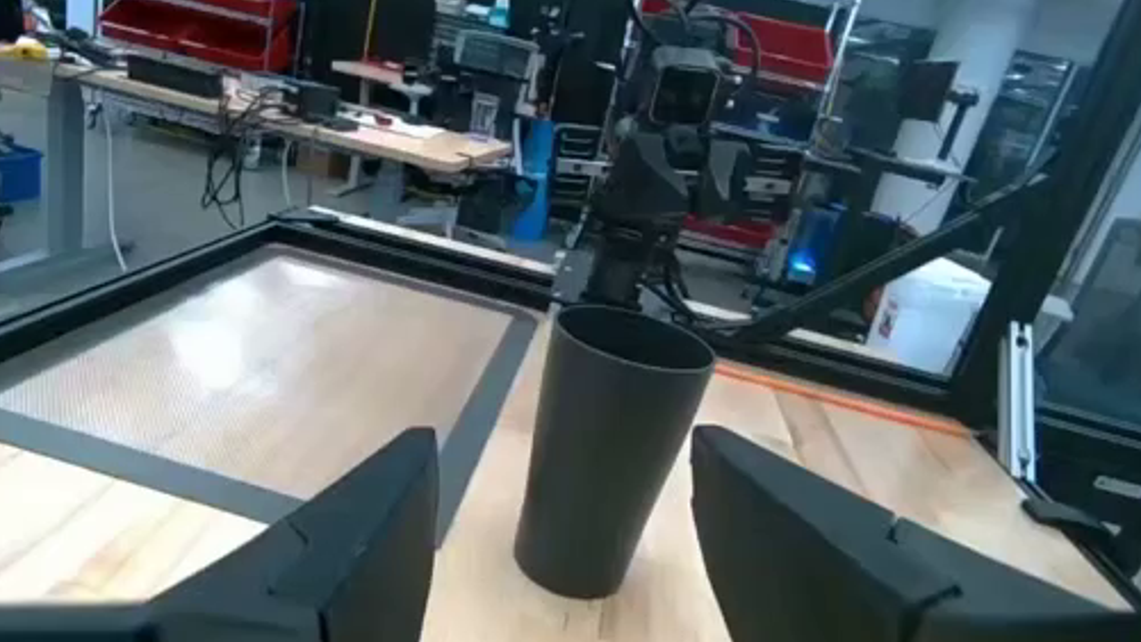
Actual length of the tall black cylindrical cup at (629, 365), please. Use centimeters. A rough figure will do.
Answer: 14 cm.
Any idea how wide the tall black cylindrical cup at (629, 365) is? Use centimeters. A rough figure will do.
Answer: 6 cm.
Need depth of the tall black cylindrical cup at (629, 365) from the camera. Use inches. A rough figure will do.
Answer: 12 in.
